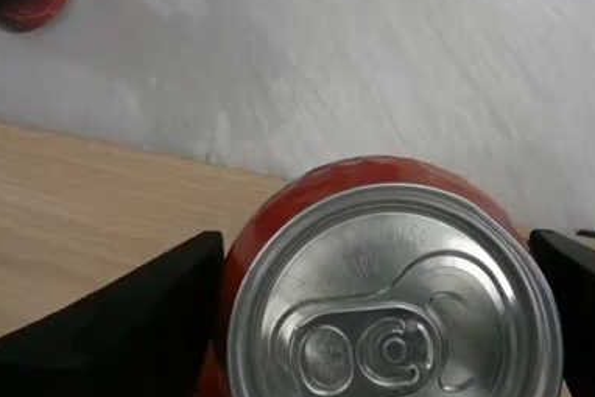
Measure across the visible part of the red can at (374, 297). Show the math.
True size: about 5.2 cm
Endpoints: (221, 297), (552, 297)
Size in the image = 552 - 221 = 331 px
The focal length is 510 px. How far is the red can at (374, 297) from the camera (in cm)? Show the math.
Distance = focal length * true size / size in the image = 510 * 5.2 / 331 = 8.0 cm
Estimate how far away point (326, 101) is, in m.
0.257
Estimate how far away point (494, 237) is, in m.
0.078
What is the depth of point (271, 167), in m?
0.259
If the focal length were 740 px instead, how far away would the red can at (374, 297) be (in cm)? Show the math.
Distance = focal length * true size / size in the image = 740 * 5.2 / 331 = 11.6 cm
